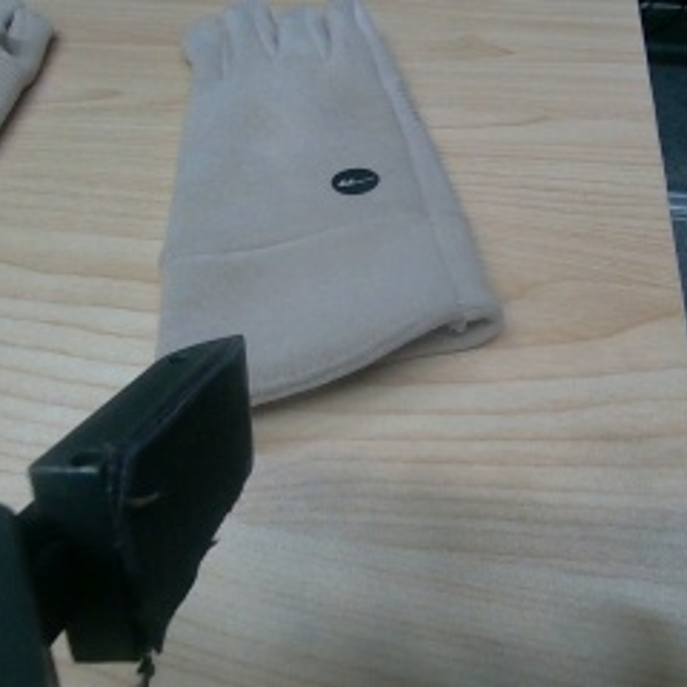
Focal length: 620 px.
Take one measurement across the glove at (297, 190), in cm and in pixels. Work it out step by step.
Physical size ≈ 9.0 cm
Opposite edges: (169, 225), (437, 153)
Size in pixels = √((437 - 169)² + (225 - 153)²) = 278 px
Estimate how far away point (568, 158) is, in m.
0.224
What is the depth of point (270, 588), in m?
0.120
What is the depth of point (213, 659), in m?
0.112
